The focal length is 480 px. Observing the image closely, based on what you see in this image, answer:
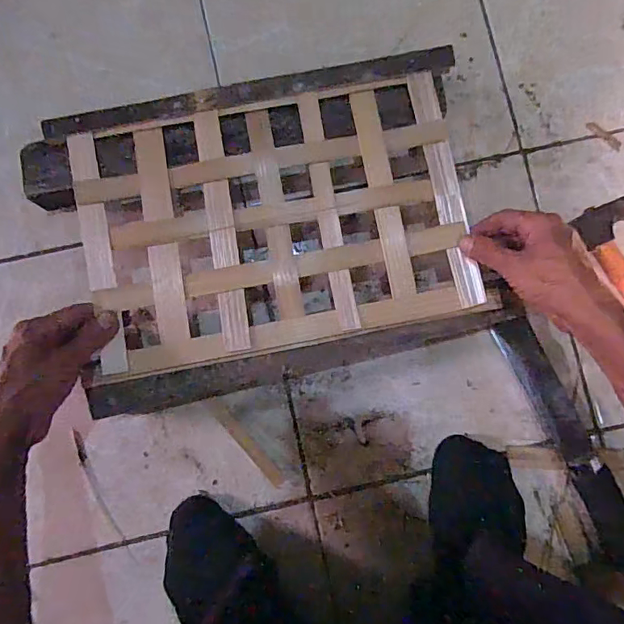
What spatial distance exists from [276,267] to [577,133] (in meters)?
0.36

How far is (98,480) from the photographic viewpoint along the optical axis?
478mm

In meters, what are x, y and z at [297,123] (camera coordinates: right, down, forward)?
(-0.014, -0.178, 0.445)

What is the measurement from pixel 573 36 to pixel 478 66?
11.1cm

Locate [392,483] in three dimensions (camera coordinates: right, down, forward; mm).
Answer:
(82, 174, 490)

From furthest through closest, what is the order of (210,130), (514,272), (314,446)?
(314,446), (210,130), (514,272)

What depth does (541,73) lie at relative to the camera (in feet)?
1.68

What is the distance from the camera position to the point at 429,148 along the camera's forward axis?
446 mm

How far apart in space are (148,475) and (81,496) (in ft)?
0.22

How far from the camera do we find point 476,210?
0.51m

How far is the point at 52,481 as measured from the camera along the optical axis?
1.573 ft

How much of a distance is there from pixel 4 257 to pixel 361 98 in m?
0.40

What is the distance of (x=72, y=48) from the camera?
1.652 feet

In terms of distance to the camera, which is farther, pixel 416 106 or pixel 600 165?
pixel 600 165

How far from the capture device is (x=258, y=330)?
43.2cm

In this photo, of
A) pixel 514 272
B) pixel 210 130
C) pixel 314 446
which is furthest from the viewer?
pixel 314 446

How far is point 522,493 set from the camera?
47.9 centimetres

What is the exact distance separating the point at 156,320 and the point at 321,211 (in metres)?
0.18

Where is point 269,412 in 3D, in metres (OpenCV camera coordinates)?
(-0.044, 0.103, 0.490)

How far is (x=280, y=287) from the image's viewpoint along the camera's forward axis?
1.434 ft

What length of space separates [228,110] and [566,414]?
1.457ft
